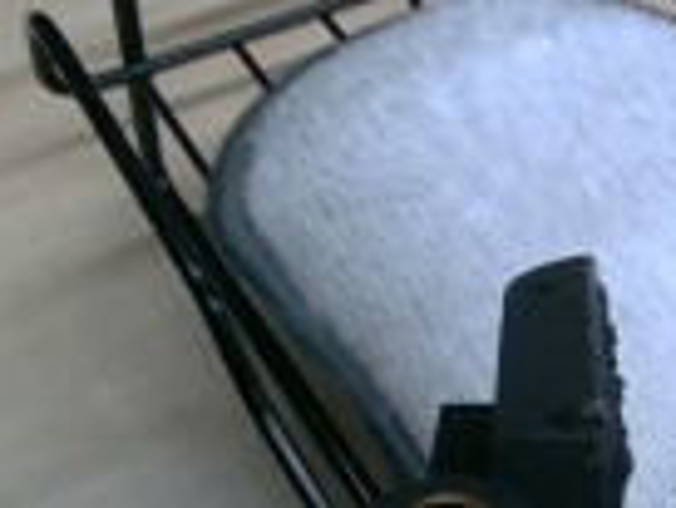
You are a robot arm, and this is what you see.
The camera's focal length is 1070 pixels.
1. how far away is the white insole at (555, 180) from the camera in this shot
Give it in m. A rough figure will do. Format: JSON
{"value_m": 0.16}
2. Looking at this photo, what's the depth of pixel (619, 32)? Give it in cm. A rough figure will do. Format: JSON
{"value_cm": 17}
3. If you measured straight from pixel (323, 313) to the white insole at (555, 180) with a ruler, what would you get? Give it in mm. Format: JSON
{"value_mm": 39}
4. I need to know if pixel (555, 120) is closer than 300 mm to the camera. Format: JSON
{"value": true}
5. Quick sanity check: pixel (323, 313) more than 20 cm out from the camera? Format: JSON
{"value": false}
